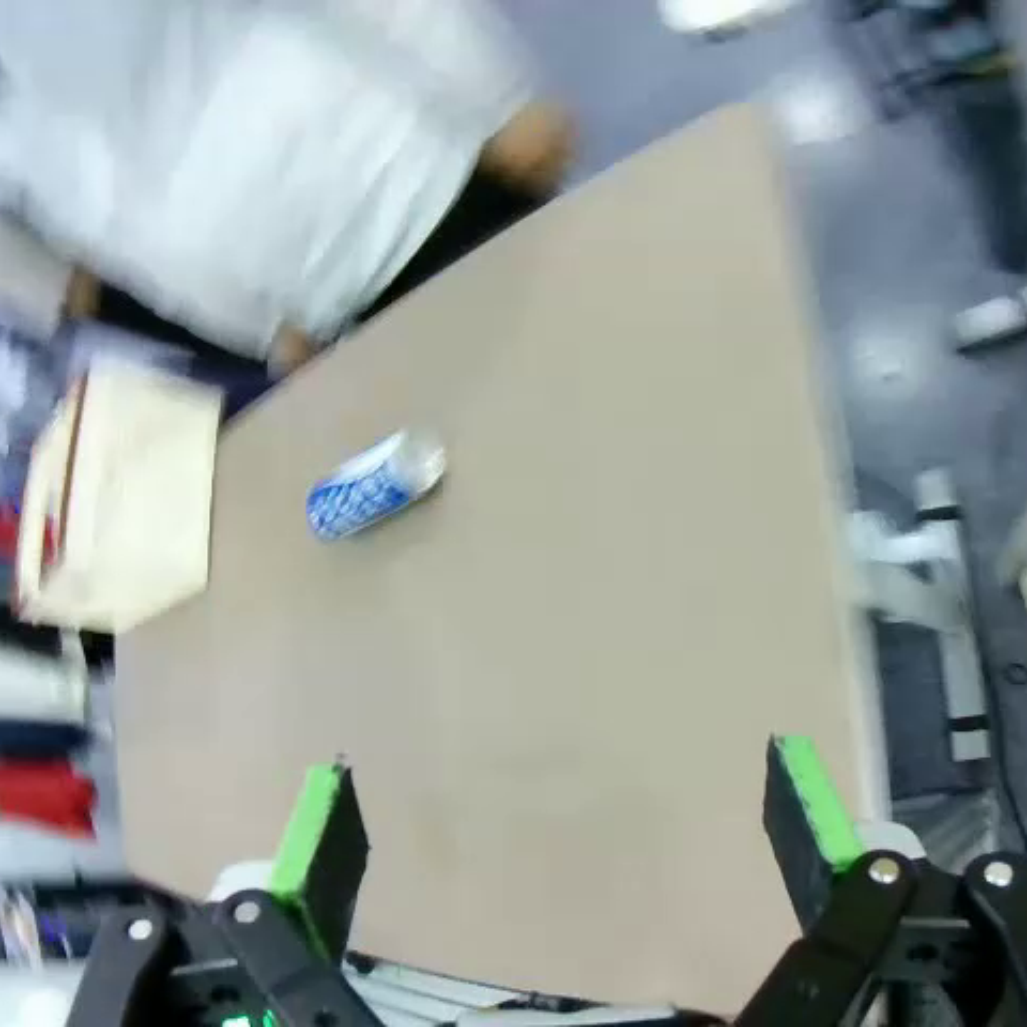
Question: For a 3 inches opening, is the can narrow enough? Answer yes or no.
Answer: yes

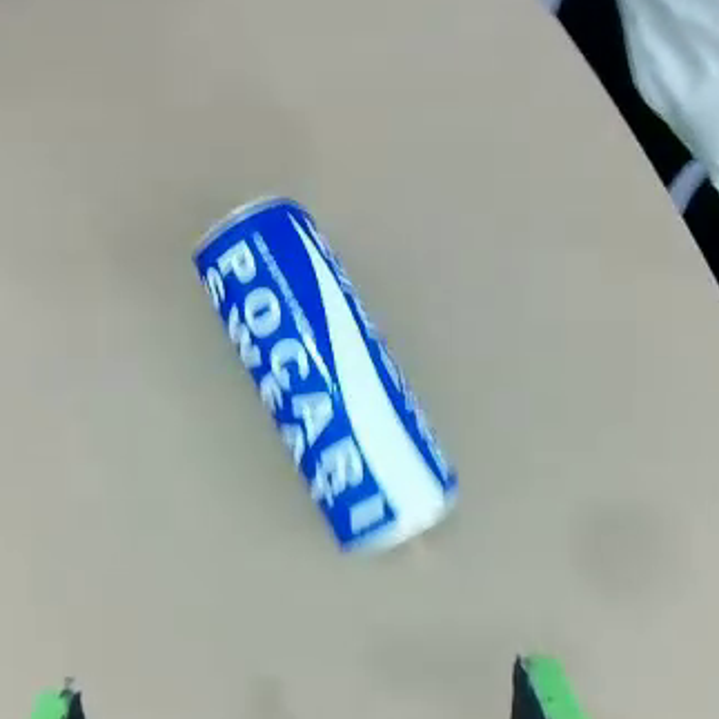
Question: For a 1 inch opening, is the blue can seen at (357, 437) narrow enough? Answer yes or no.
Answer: no

